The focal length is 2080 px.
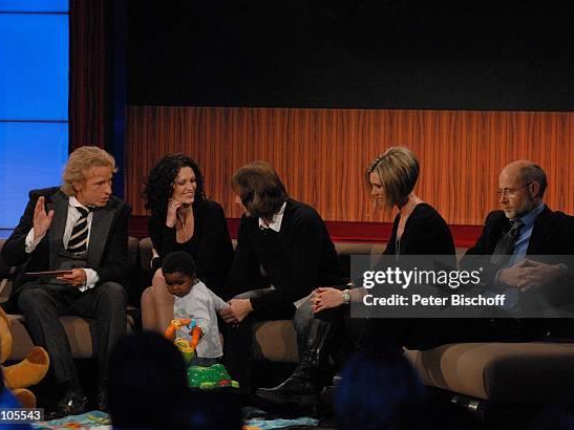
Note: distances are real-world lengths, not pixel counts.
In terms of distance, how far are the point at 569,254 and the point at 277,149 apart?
720cm

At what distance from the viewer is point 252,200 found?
857 centimetres

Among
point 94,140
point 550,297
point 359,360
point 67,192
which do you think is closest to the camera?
point 359,360

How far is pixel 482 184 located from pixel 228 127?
1.80 metres

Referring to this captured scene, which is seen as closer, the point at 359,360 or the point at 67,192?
the point at 359,360

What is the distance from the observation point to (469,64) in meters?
14.5

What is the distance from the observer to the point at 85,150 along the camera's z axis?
8979mm

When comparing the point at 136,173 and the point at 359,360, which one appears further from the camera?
the point at 136,173

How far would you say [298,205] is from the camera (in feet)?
28.5

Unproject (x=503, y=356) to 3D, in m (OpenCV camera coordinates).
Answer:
(0.69, 0.45, 6.66)

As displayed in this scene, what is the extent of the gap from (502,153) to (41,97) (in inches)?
131

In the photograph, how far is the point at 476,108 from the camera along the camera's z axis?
14496mm

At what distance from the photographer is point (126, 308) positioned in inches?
337

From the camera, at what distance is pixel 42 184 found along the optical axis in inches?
517

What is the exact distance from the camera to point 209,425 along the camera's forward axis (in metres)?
2.27

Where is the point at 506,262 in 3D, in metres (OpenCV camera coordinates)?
(0.82, 0.18, 7.82)

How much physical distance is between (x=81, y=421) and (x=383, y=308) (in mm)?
1174

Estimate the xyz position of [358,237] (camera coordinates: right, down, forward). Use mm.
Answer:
(490, 155, 14303)

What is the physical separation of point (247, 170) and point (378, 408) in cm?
585

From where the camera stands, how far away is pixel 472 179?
14.4 m

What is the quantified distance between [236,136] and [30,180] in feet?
6.21

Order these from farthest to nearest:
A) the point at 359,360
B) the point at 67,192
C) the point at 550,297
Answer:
the point at 67,192 > the point at 550,297 > the point at 359,360
